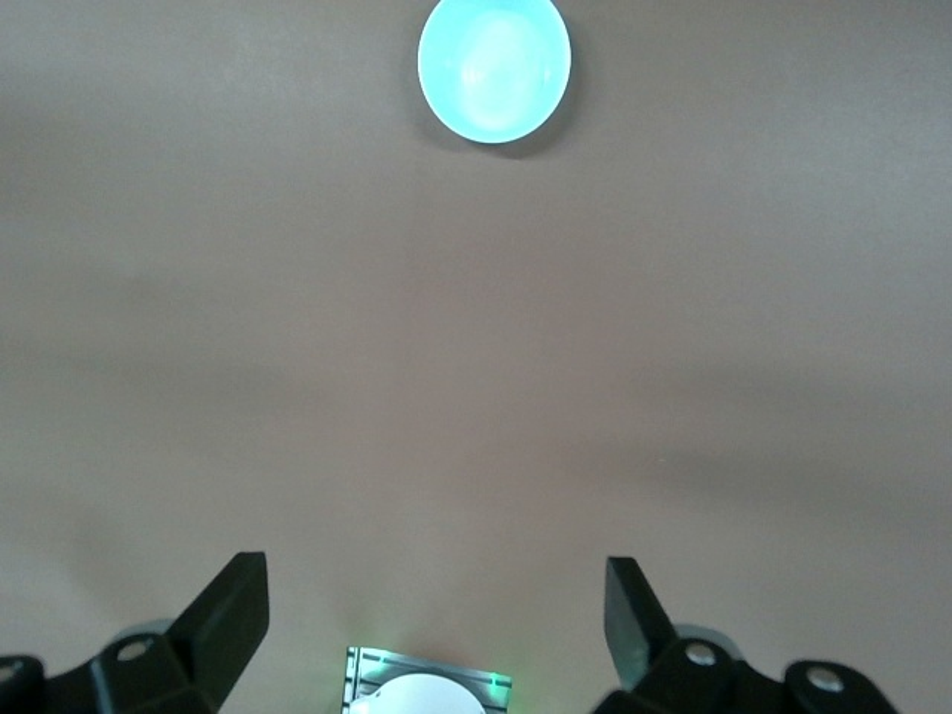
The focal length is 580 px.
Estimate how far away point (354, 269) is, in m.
0.55
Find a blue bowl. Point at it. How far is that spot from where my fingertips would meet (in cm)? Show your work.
Where the fingertips would meet: pixel (441, 568), depth ~ 16.4 cm
Blue bowl: pixel (494, 66), depth ~ 48.4 cm
Ahead = object depth - fingertip depth = 48.4 - 16.4 = 32.0 cm
Right of the fingertips ~ 2.3 cm
Down from the fingertips ~ -30.8 cm
Distance = sqrt(ahead**2 + right**2 + down**2) = sqrt(32.0**2 + 2.3**2 + (-30.8)**2) = 44.5 cm
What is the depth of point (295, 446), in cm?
60.7
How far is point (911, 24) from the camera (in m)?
0.45
